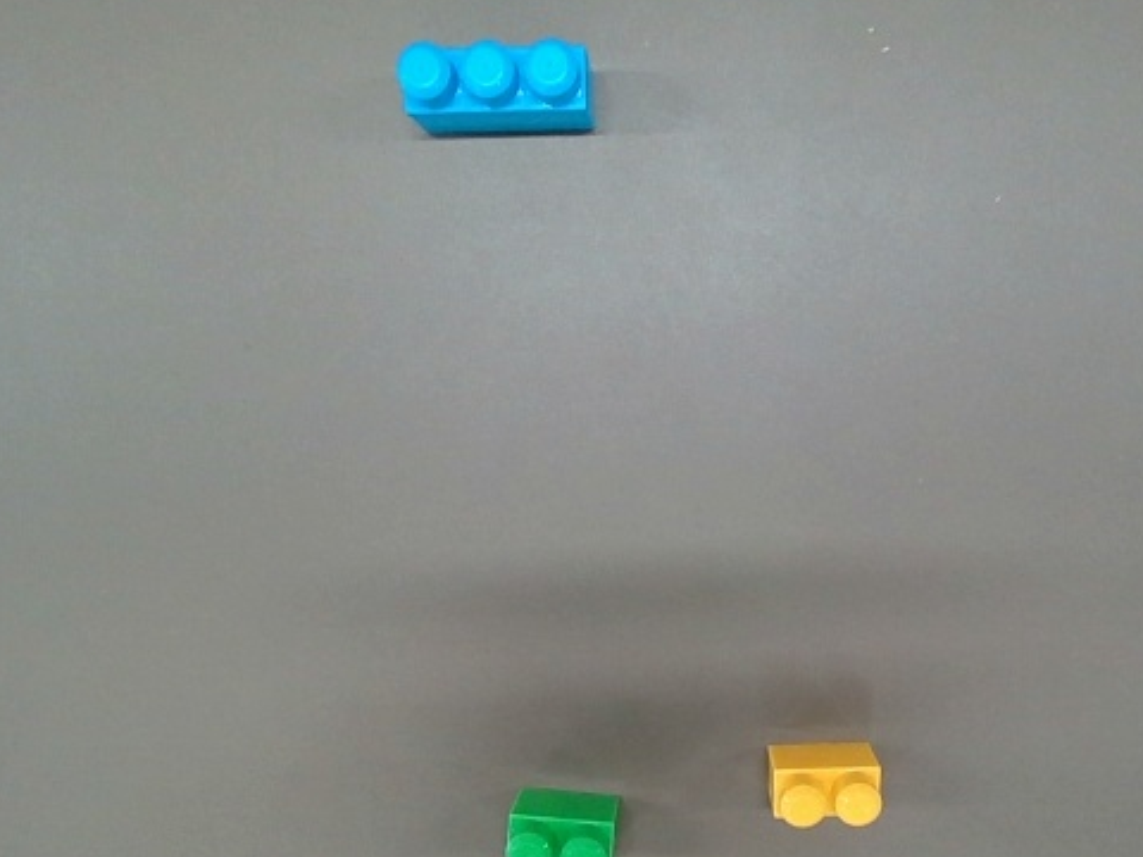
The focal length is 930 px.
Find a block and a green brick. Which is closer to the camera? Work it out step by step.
Block: pixel (484, 89), depth ≈ 45.7 cm
Green brick: pixel (563, 827), depth ≈ 53.7 cm
Depths: 45.7 < 53.7
Closer to the camera: block
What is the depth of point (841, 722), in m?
0.565
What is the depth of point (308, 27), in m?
0.497
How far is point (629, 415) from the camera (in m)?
0.533
